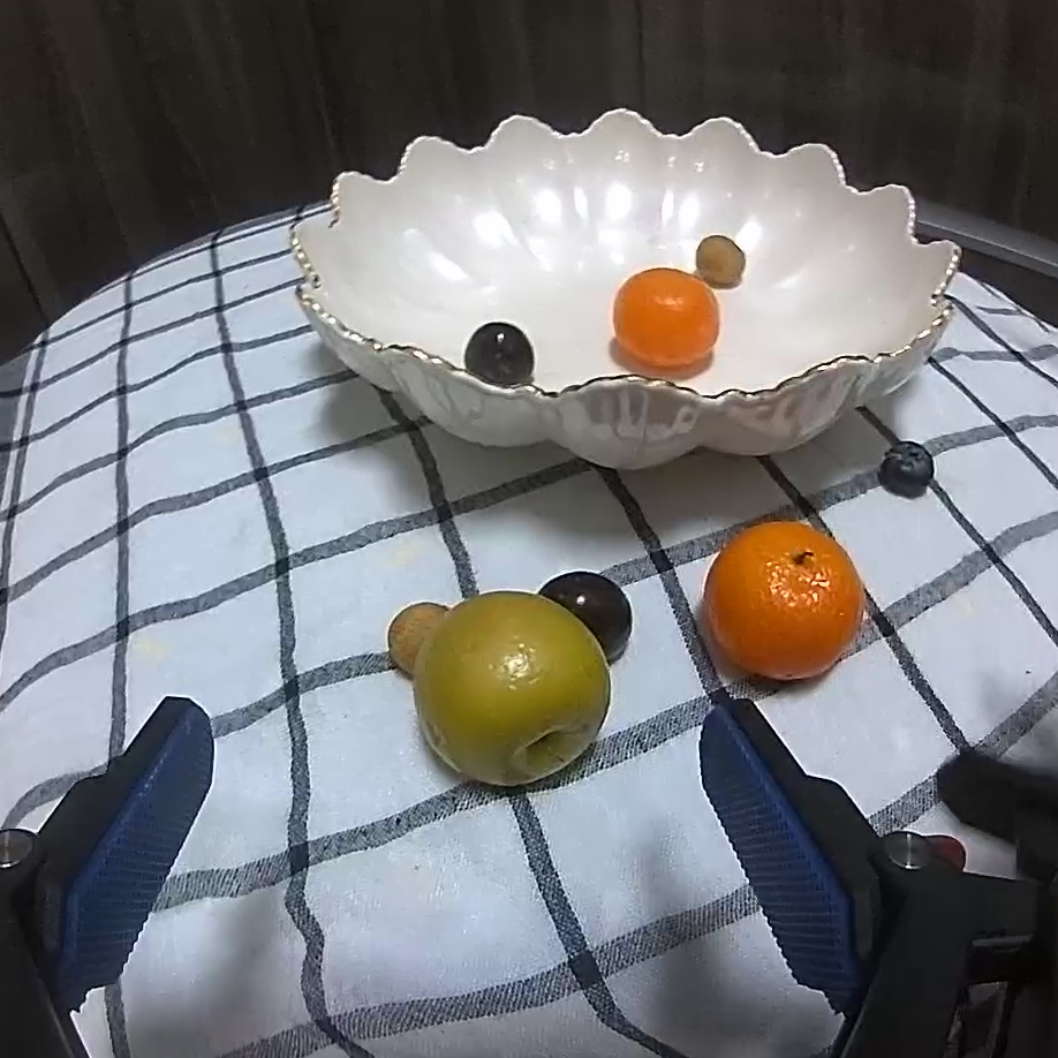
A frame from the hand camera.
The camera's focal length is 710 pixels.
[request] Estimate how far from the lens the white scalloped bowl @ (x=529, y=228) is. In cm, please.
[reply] The z-distance from the camera to the white scalloped bowl @ (x=529, y=228) is 37.0 cm.
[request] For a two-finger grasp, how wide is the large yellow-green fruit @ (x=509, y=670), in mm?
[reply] The large yellow-green fruit @ (x=509, y=670) has a width of 45 mm.
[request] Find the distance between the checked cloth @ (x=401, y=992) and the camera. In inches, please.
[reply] The estimated depth of the checked cloth @ (x=401, y=992) from the camera is 5.4 in.
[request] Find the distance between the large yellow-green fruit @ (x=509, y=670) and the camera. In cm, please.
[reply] In camera coordinates, the large yellow-green fruit @ (x=509, y=670) has a depth of 15.3 cm.
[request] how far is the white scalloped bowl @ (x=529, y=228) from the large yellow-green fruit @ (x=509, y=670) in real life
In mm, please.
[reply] The vector from the large yellow-green fruit @ (x=509, y=670) to the white scalloped bowl @ (x=529, y=228) has a length of 293 mm.
